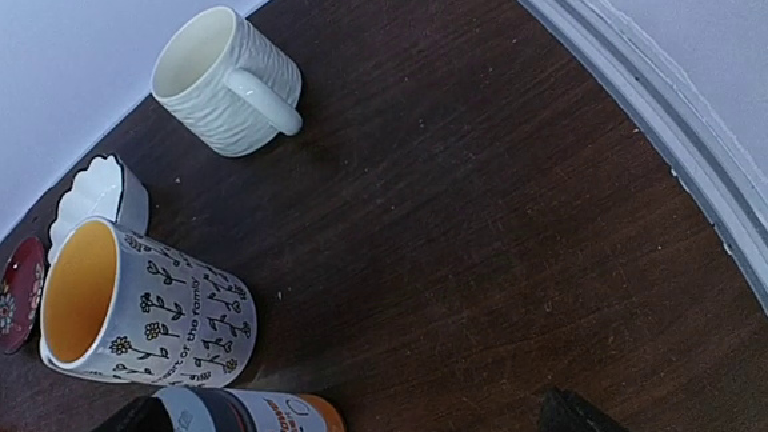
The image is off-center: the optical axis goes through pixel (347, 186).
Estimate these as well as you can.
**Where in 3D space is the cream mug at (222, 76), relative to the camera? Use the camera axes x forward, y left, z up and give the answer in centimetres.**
[29.8, 8.7, 7.6]

